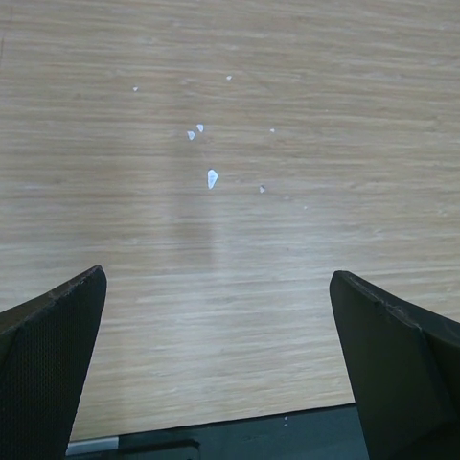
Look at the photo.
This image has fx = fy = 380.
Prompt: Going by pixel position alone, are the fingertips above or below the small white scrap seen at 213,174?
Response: The fingertips appear below the small white scrap seen at 213,174 in the image.

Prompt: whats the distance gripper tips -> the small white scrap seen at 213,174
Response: It measures 19.4 cm.

